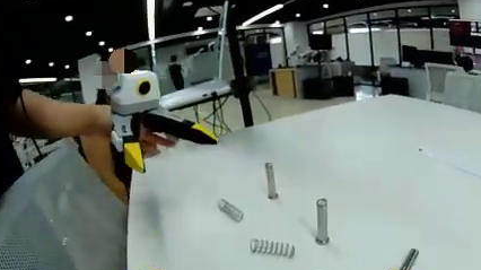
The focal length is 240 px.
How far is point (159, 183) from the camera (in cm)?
48.0
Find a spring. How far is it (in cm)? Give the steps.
Pixel: (260, 246)
Endpoints: (250, 244), (294, 251)
Span in the image = √((294 − 250)² + (251 − 244)²) = 45 px
Actual span ≈ 5.3 cm
Depth = focal length × actual span / span in the image = 240 × 5.3 / 45 = 28.3 cm
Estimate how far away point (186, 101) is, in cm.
59.7
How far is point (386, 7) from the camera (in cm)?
419.3
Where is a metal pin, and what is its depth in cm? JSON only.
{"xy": [322, 237], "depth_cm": 26.0}
